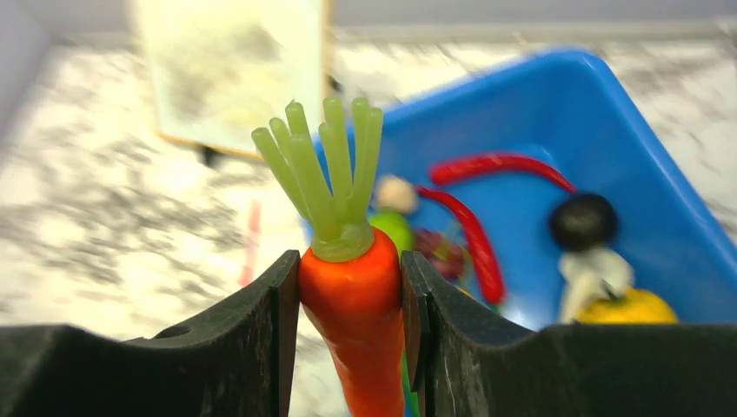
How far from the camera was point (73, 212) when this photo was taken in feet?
1.92

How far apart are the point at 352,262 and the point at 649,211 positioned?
317mm

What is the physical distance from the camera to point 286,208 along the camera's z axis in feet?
1.66

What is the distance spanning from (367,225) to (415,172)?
0.33 m

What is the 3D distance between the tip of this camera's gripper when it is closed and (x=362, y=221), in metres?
0.03

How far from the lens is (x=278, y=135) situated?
0.11 m

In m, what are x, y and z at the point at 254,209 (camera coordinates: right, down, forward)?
(-0.160, -0.002, 0.514)

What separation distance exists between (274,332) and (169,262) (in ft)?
1.59

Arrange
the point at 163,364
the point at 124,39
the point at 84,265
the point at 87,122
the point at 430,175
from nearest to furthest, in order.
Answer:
the point at 163,364
the point at 430,175
the point at 84,265
the point at 87,122
the point at 124,39

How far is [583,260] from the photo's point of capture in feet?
1.24

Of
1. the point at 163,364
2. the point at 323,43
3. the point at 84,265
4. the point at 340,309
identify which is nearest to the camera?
the point at 163,364

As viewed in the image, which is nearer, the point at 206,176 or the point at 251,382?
the point at 251,382

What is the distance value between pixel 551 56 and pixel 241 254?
0.42m

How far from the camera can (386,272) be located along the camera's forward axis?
0.13m

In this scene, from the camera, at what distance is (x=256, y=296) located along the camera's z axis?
95mm

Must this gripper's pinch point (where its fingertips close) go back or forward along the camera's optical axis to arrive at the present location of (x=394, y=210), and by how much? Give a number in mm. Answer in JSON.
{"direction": "forward", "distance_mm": 275}

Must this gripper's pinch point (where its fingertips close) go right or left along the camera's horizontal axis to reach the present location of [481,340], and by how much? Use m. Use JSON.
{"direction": "right", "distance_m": 0.025}

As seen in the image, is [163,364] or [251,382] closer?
[163,364]

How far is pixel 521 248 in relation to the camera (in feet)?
1.37

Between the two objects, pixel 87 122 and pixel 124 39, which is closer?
pixel 87 122

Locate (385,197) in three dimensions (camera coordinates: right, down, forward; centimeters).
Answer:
(1.6, -1.5, 42.4)

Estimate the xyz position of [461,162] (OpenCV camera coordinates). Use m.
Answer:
(0.106, -0.056, 0.439)

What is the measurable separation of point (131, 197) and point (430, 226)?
45.6 centimetres

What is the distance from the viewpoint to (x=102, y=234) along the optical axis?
55.8 cm

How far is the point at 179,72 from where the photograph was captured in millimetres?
507

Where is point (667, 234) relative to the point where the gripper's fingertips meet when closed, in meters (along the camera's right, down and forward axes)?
(0.254, 0.001, 0.161)
